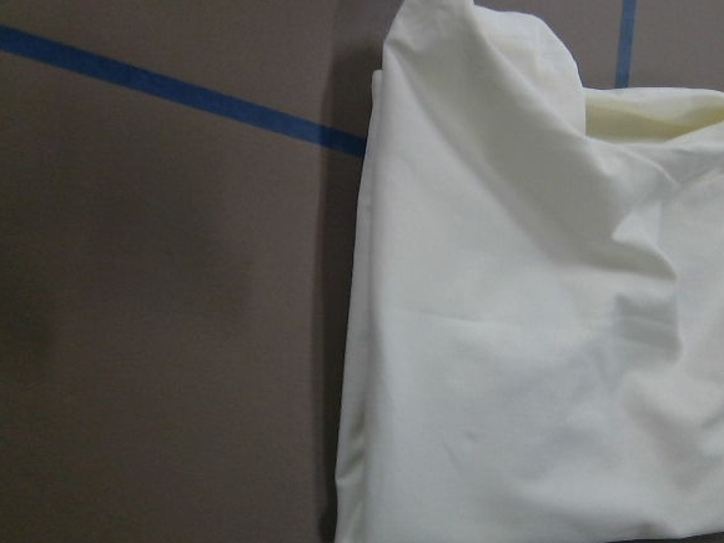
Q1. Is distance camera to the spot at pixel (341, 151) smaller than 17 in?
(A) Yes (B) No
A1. A

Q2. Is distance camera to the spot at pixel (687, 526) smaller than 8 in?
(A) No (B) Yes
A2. A

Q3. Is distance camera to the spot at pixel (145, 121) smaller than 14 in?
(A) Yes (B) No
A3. A

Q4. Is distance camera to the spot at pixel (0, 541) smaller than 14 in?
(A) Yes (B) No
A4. A

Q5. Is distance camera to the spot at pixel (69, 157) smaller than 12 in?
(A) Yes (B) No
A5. A

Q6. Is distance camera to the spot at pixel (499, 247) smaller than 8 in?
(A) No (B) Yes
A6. A

